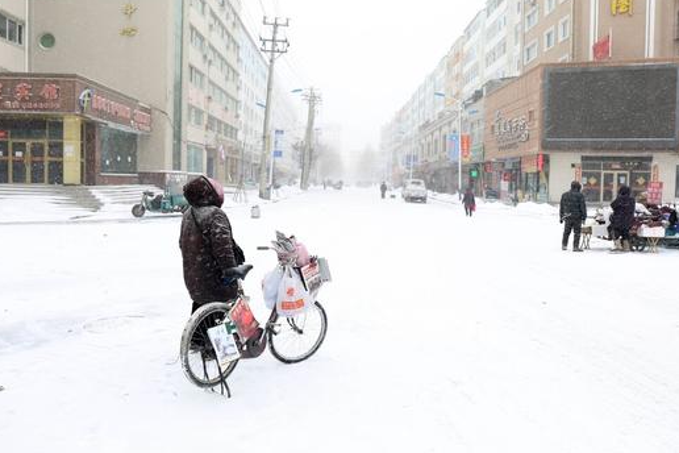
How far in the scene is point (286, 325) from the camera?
5430mm

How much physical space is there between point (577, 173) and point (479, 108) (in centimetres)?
1963

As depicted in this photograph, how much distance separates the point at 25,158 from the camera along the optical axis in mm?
30326

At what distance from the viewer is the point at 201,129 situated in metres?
51.6

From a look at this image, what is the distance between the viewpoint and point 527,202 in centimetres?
3837

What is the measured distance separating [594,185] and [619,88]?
607cm

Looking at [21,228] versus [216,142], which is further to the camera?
[216,142]

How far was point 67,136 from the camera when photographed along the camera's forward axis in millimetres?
29889

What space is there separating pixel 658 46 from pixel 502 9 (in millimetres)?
24142

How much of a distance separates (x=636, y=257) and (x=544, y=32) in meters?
37.9

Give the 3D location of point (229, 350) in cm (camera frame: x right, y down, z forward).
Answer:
(-81, 92, 451)

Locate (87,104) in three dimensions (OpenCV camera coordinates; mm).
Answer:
(-12087, -5855, 29603)

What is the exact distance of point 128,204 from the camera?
98.4ft

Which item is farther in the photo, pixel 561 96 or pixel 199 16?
pixel 199 16

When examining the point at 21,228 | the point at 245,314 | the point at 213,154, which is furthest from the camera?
the point at 213,154

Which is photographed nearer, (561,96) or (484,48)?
(561,96)

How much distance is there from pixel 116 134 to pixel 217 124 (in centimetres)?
2448

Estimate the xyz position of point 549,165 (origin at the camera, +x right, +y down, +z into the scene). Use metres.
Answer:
(13.62, -3.97, 38.43)

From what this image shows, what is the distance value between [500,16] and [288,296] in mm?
61613

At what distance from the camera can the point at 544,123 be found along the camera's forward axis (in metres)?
37.9

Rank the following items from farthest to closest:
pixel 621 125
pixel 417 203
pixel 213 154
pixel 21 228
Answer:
pixel 213 154 > pixel 417 203 > pixel 621 125 > pixel 21 228

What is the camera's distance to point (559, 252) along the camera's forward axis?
46.2 ft

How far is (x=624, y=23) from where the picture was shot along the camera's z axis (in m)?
38.2
